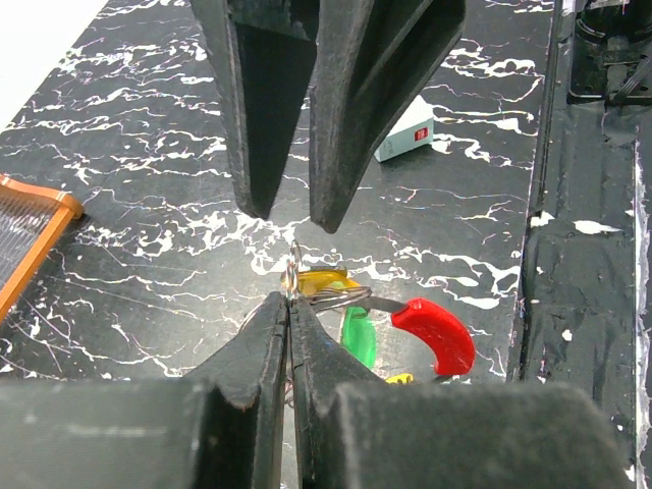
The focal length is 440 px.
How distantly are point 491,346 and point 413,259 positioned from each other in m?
0.09

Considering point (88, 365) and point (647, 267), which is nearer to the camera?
point (647, 267)

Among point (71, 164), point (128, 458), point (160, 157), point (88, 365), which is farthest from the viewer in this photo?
point (71, 164)

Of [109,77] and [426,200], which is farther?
[109,77]

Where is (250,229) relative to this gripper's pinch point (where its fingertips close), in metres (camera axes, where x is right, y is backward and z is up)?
(-0.059, -0.262, 0.033)

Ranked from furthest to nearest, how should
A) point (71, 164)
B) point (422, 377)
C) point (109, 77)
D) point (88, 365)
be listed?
1. point (109, 77)
2. point (71, 164)
3. point (88, 365)
4. point (422, 377)

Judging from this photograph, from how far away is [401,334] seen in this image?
329mm

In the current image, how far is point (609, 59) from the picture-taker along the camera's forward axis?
1.357 ft

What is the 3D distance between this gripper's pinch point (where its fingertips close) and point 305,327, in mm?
42

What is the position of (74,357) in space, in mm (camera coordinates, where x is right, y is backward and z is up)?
(-227, -380, -102)

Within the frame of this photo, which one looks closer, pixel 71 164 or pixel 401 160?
pixel 401 160

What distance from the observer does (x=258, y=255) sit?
0.40 meters

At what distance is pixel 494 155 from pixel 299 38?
301 millimetres

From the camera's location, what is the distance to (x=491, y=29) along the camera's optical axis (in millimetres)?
482

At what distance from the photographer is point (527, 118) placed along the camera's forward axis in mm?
409

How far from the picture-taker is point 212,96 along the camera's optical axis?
53.5 centimetres

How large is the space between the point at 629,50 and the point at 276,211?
349mm

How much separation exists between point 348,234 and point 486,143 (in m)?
0.15

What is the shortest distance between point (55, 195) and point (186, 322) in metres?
0.22

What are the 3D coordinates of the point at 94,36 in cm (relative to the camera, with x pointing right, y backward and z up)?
(-38.3, -70.0, 34.5)

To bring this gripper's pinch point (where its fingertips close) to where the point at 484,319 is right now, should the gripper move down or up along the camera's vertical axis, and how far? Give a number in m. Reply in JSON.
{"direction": "down", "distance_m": 0.035}

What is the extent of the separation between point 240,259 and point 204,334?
0.07 meters

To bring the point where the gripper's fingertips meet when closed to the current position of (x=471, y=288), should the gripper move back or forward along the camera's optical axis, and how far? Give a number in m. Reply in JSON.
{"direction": "forward", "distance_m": 0.188}

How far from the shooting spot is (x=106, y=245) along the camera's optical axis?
44.4 centimetres

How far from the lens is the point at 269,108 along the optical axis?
0.428 ft

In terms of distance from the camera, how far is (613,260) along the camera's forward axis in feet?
1.07

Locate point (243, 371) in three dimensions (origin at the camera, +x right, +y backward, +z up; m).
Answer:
(-0.015, -0.079, -0.023)
